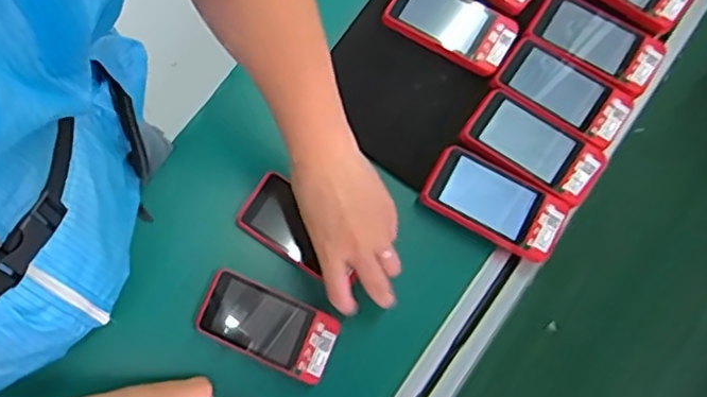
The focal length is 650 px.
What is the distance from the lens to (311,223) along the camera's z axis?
1.816ft

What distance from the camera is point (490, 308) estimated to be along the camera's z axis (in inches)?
26.78

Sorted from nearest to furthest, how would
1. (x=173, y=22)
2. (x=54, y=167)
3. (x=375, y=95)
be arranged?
(x=54, y=167) < (x=173, y=22) < (x=375, y=95)

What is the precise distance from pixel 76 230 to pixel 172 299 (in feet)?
0.73

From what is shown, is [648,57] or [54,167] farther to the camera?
[648,57]

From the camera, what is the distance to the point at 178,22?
0.61 meters

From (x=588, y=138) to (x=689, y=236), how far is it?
0.721 ft

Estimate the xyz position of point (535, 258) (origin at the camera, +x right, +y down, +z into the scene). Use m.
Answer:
(0.155, 0.052, 0.658)

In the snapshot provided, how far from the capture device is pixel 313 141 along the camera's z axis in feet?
1.68

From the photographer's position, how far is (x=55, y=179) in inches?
14.01

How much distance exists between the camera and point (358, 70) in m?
0.68

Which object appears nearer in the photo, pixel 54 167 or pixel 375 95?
pixel 54 167

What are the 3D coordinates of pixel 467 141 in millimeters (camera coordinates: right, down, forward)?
(100, -55, 664)

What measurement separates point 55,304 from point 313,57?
0.24m

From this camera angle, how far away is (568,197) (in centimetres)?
66.7

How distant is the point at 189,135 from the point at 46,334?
295 millimetres

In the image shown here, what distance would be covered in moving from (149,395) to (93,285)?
0.484ft

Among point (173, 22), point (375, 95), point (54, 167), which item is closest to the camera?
point (54, 167)

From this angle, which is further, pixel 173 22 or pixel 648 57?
pixel 648 57

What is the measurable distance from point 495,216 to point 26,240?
0.43 m

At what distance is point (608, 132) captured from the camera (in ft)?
2.27

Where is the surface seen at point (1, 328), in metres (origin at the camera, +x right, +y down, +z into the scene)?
(-0.211, 0.080, 0.361)

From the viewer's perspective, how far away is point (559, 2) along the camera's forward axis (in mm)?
713
